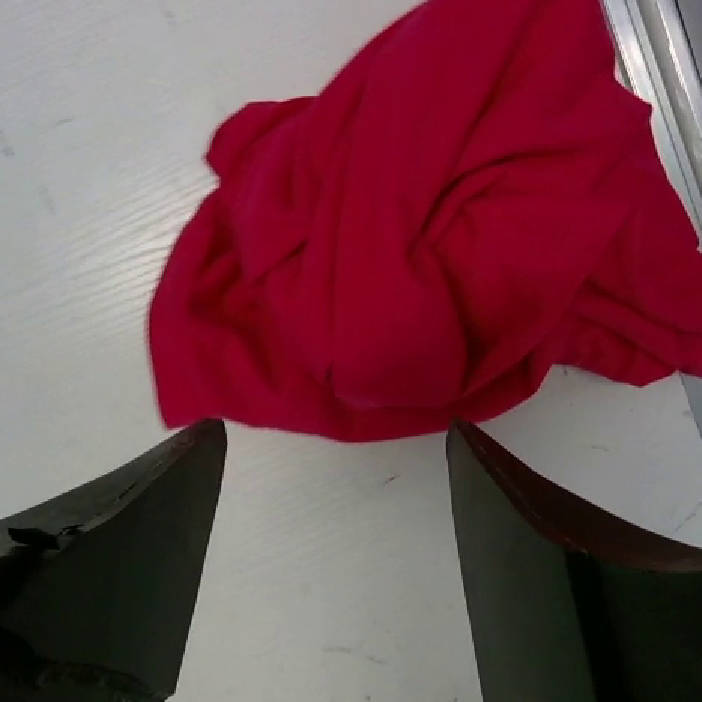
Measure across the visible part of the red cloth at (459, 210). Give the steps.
Real size ~ 21.9 cm
Edges: (167, 263), (663, 174)
Apparent size = sqrt((663 - 167)**2 + (263 - 174)**2) = 504 px
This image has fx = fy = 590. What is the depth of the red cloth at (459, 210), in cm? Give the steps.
Depth = focal length * real size / apparent size = 590 * 21.9 / 504 = 25.6 cm
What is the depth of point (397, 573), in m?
0.33
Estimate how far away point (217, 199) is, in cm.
26.7
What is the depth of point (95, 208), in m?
0.30
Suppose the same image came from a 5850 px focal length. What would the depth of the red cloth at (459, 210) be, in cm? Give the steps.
Depth = focal length * real size / apparent size = 5850 * 21.9 / 504 = 254.2 cm
